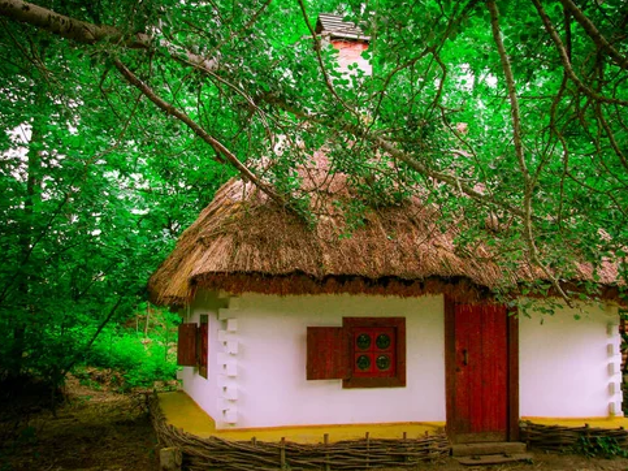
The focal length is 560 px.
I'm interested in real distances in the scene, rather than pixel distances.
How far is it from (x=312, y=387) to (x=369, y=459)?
1073 mm

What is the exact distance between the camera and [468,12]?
3819 mm

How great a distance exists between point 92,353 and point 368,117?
947 cm

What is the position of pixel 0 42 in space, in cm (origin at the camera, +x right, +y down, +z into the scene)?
(-307, -189, 548)

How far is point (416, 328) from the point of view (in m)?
7.07

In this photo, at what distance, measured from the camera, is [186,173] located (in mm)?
9749

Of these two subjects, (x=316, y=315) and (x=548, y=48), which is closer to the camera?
(x=548, y=48)

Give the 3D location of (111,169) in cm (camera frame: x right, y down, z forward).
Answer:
(-292, -95, 807)

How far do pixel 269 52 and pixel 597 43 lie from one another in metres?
3.19

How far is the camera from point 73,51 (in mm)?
5452

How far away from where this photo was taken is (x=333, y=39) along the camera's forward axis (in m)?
10.5

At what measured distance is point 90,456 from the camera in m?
6.59

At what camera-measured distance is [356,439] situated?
19.8 ft

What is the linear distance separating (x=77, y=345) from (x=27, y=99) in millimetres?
4259

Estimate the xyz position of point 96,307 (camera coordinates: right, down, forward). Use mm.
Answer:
(-2918, 970, 7560)

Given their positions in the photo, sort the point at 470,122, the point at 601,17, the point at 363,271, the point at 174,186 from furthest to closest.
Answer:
the point at 174,186 → the point at 470,122 → the point at 363,271 → the point at 601,17

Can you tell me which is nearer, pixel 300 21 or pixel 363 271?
pixel 363 271

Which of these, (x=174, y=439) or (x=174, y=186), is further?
(x=174, y=186)

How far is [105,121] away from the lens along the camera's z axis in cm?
649

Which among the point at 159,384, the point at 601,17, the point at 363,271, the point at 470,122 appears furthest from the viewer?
the point at 159,384

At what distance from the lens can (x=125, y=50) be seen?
4.25 meters

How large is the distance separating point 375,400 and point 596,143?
444 centimetres

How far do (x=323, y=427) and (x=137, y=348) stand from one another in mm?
8656
